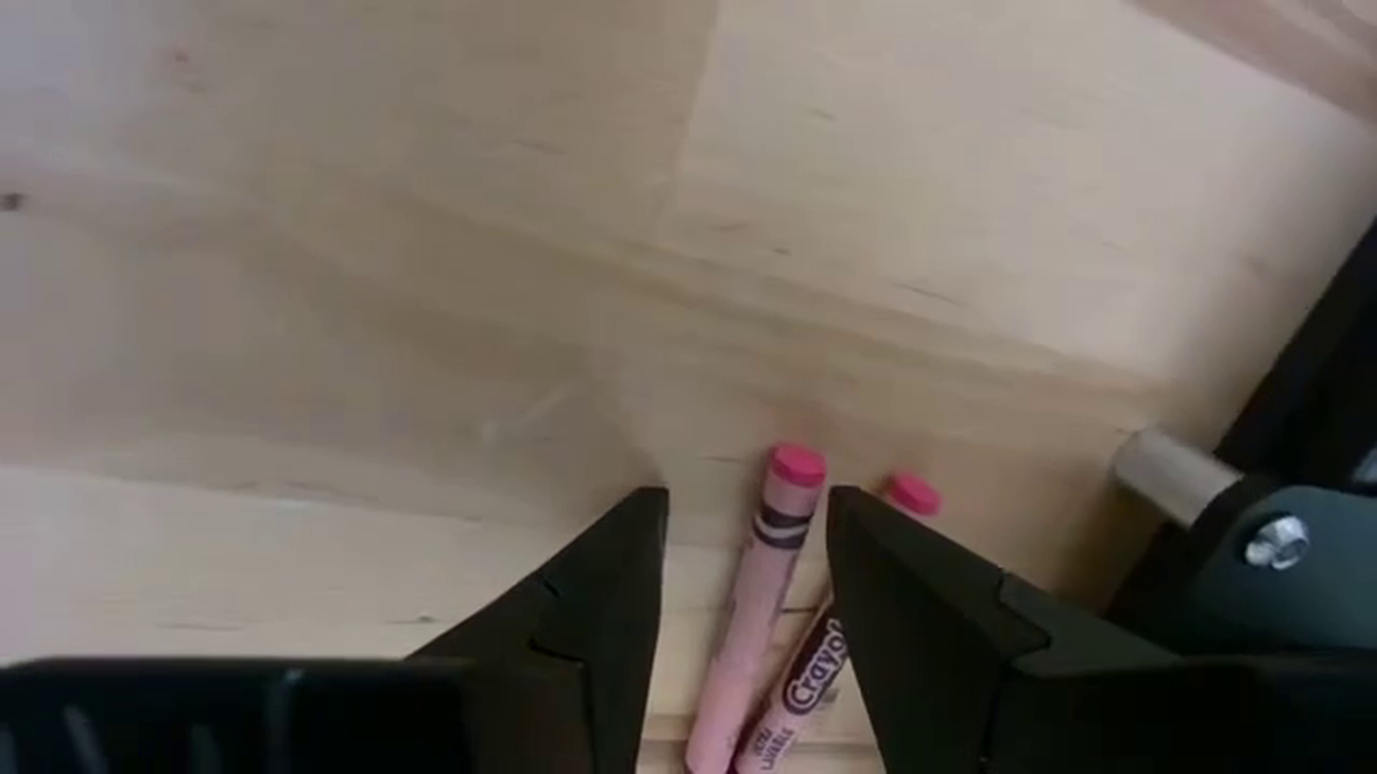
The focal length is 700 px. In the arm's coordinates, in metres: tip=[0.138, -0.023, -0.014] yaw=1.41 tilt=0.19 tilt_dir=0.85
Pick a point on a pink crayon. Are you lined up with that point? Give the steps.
Pink crayon: pixel (758, 592)
Going straight down, the gripper lands at: (751, 511)
Gap right in the picture ≈ 0.001 m
Gap up in the picture ≈ -0.015 m
Picture right, in the arm's axes = (cos(yaw), sin(yaw)) = (cos(1.41), sin(1.41)) = (0.160, 0.987)
Picture up, in the arm's axes = (-sin(yaw), cos(yaw)) = (-0.987, 0.160)
Move = gap right * picture right + gap up * picture up = 0.001 * (0.160, 0.987) + (-0.015) * (-0.987, 0.160) = (0.015, -0.001) m
Goal = tip + move = (0.138, -0.023) + (0.015, -0.001) = (0.153, -0.024) m
Length of the move = sqrt(0.015^2 + (-0.001)^2) = 0.015 m
Lined up (within 0.02 m)? 0.015 < 0.02, so yes
